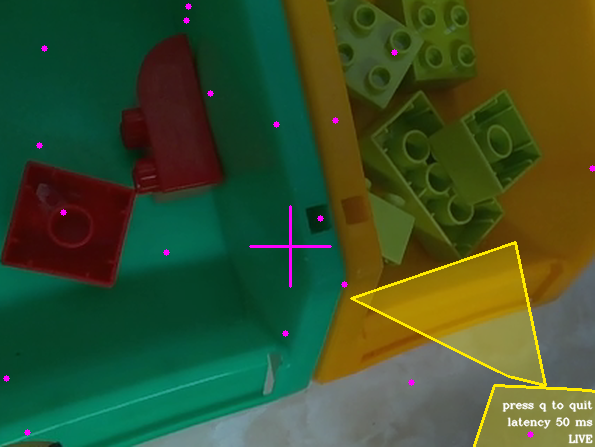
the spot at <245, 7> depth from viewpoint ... 0.14 m
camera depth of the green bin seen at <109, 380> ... 0.17 m
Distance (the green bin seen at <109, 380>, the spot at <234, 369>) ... 0.04 m
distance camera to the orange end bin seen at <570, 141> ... 0.20 m
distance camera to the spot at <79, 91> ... 0.20 m
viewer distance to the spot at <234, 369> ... 0.17 m
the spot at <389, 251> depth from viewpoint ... 0.20 m
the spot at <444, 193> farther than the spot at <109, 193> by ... 0.05 m
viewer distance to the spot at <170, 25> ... 0.21 m
